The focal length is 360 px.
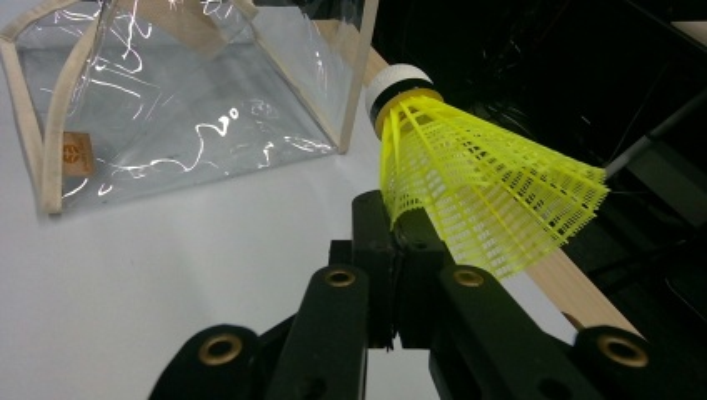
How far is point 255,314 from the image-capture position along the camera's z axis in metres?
0.249

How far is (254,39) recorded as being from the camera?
0.450 meters

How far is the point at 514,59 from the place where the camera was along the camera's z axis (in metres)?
1.720

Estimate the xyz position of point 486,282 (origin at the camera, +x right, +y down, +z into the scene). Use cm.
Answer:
(2.6, 1.6, 7.0)

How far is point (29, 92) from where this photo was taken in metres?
0.304

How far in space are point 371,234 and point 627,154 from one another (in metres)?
1.574

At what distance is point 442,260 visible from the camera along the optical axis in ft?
0.251

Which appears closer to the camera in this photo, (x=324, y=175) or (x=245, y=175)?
(x=245, y=175)

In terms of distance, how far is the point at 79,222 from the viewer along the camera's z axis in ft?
0.827

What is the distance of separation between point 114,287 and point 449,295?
0.243 metres

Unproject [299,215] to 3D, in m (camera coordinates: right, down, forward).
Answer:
(-0.046, 0.014, 0.310)

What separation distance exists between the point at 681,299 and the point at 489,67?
1248mm

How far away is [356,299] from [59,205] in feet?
0.885

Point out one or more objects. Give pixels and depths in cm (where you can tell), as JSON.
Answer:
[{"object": "bag", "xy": [182, 107], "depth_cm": 34.7}, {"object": "shuttlecock", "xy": [466, 175]}]

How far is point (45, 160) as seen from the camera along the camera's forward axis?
245mm

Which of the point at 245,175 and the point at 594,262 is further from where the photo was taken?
the point at 594,262

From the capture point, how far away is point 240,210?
0.973 feet

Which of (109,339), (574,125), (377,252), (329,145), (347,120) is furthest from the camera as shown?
(574,125)
